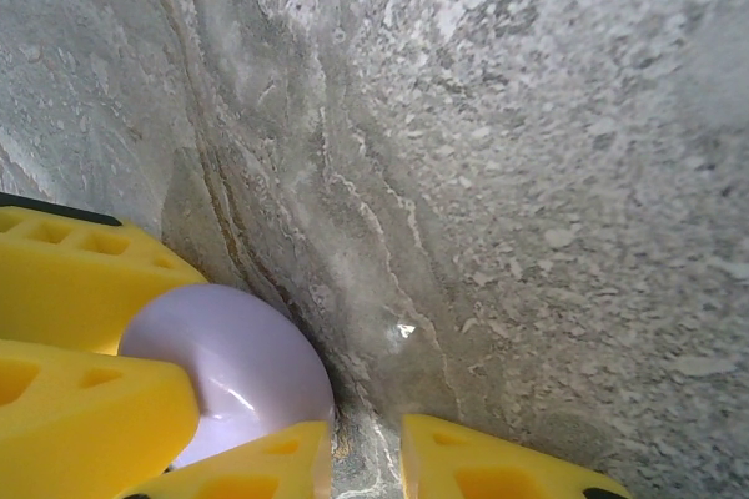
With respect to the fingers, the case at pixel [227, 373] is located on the left.
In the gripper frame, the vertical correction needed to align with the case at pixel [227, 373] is 0.016 m up.
